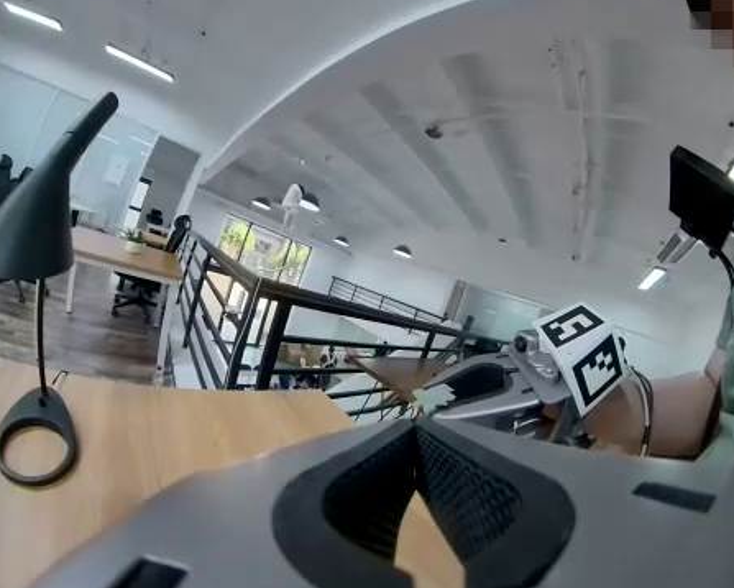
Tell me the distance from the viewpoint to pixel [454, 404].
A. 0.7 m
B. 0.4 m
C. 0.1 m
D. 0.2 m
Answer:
D.
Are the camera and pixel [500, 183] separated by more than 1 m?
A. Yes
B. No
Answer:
A.
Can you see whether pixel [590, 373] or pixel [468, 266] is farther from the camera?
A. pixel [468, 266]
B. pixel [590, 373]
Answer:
A.
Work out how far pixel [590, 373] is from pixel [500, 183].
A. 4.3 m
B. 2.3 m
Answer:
A.
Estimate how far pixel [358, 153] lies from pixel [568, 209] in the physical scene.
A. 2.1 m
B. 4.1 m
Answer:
B.
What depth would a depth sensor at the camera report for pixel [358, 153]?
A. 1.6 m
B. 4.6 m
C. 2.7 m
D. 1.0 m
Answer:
B.
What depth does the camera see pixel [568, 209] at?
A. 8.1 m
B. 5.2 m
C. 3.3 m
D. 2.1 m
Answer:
C.
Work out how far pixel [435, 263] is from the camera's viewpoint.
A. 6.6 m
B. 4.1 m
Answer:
A.
